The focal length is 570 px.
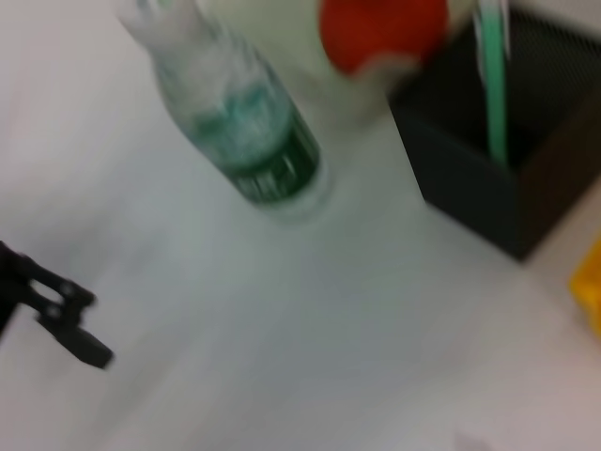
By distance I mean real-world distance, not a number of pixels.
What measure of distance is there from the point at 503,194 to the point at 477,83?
2.12 inches

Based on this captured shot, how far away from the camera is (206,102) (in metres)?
0.274

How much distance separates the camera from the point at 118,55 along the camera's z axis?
0.522 meters

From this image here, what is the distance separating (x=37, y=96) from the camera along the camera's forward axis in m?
0.535

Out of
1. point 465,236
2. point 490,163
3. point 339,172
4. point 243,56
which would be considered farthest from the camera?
point 339,172

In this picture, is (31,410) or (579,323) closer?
(579,323)

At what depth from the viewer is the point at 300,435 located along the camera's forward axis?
1.045 ft

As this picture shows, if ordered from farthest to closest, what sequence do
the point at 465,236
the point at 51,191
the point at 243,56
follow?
the point at 51,191
the point at 465,236
the point at 243,56

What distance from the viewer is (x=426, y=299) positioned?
0.327 metres

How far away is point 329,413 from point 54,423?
0.188 meters

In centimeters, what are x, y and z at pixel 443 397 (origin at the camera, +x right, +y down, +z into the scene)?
(7.2, 9.0, 30.2)

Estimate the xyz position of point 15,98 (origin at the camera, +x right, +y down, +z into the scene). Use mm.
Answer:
(-277, -122, 545)

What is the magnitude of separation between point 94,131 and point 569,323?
0.392 metres

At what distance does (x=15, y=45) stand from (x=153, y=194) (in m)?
0.284

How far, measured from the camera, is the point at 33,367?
400 millimetres

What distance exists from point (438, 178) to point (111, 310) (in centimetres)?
24.4

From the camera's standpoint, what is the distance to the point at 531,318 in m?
0.304

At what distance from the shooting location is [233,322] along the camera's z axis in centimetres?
36.2

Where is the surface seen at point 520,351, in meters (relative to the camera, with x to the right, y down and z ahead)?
(0.112, 0.065, 0.299)

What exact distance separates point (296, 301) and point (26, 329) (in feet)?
0.684

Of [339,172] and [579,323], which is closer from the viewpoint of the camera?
[579,323]

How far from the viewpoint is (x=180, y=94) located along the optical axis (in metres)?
0.274

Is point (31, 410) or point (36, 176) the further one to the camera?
point (36, 176)
